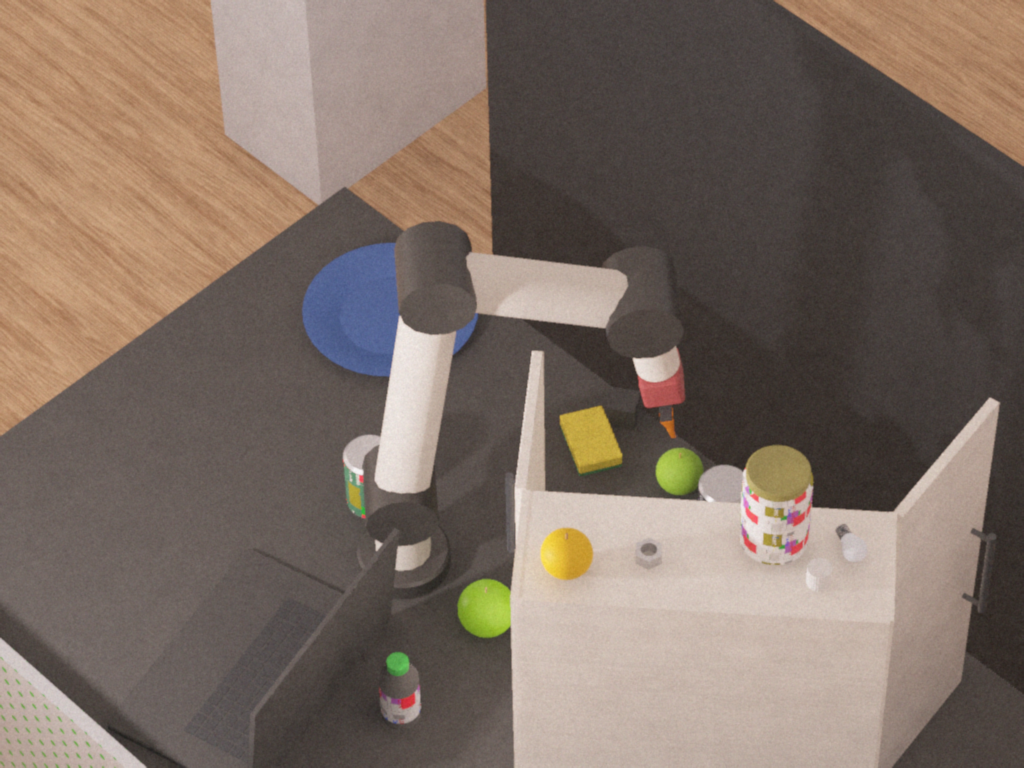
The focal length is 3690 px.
**Is the jar at (776, 505) small enough across to fit a 0.041 m opening?**
No.

**Please compute the straight-line distance between the bottle at (399, 692) and the jar at (776, 505). I need it in m. A rough figure will do.**
About 0.8 m.

**In this image, is the sponge at (591, 441) narrower than 0.03 m?**
No.

